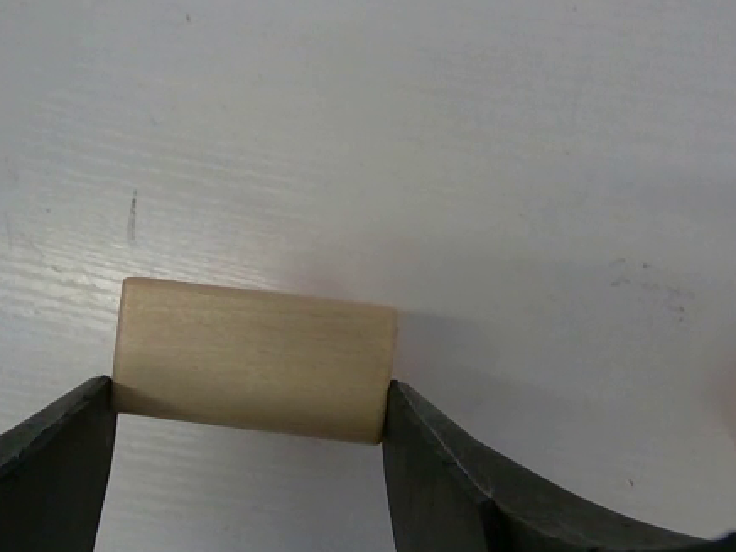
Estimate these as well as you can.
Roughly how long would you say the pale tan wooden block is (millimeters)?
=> around 59 mm
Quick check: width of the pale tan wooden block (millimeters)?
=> around 29 mm
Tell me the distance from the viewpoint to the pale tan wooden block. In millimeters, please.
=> around 139 mm
